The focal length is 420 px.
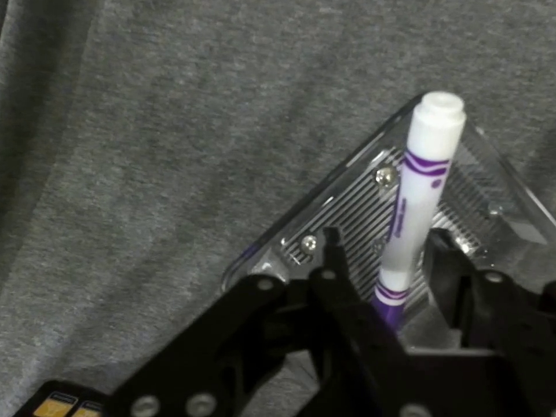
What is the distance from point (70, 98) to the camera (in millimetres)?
220

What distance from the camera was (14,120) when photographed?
21.1 centimetres

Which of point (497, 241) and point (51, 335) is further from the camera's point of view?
point (51, 335)

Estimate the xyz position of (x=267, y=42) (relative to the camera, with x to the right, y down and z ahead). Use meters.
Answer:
(-0.005, -0.081, 0.210)

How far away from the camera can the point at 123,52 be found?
215 mm

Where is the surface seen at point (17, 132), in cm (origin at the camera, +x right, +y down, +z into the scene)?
(-12.4, -3.6, 21.4)

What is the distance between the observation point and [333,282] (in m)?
0.121

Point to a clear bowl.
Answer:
(548, 217)

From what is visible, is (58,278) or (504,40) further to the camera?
(58,278)

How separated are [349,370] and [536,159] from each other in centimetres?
17.7

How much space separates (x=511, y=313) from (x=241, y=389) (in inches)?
2.66

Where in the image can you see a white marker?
[427,168]

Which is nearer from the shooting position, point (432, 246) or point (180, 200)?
point (432, 246)

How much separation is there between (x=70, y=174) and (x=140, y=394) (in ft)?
0.564

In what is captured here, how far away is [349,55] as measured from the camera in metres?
0.208

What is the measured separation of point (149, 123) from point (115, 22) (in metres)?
0.050

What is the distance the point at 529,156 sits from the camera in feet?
0.678

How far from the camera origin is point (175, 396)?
0.082 meters

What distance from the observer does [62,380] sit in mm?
241
